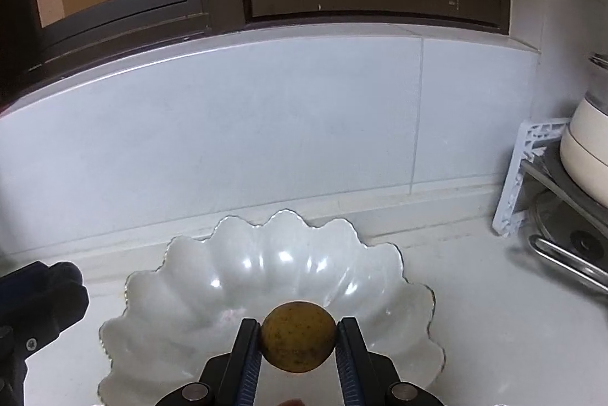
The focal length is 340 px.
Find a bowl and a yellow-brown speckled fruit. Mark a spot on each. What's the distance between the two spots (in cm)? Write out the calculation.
Bowl: at (184, 311), depth ≈ 33.1 cm
Yellow-brown speckled fruit: at (297, 335), depth ≈ 10.9 cm
Offset across the image ≈ 12.5 cm
Depth offset = 33.1 − 10.9 = 22.2 cm
Distance = √(offset across the image² + depth offset²) = √(12.5² + 22.2²) = 25.5 cm
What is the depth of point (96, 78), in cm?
26.7
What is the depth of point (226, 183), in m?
0.370
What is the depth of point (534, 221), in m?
0.351
